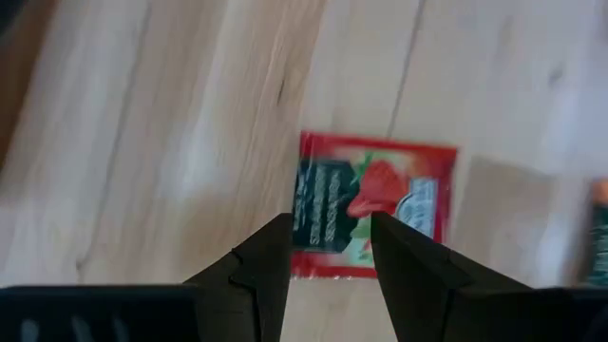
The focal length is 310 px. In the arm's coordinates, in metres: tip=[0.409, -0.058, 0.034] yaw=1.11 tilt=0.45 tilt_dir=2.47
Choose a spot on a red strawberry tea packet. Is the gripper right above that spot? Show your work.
Red strawberry tea packet: at (364, 176)
Where the gripper would land: (321, 222)
Gap right in the picture ≈ 0.021 m
Gap up in the picture ≈ 0.021 m
Picture right, in the arm's axes = (cos(yaw), sin(yaw)) = (cos(1.11), sin(1.11)) = (0.445, 0.896)
Picture up, in the arm's axes = (-sin(yaw), cos(yaw)) = (-0.896, 0.445)
Move = gap right × picture right + gap up × picture up = 0.021 × (0.445, 0.896) + 0.021 × (-0.896, 0.445) = (-0.009, 0.028) m
Goal = tip + move = (0.409, -0.058) + (-0.009, 0.028) = (0.400, -0.030) m
Distance to move = √((-0.009)² + 0.028²) = 0.029 m
Lined up (within 0.02 m)? 0.029 ≥ 0.02, so no
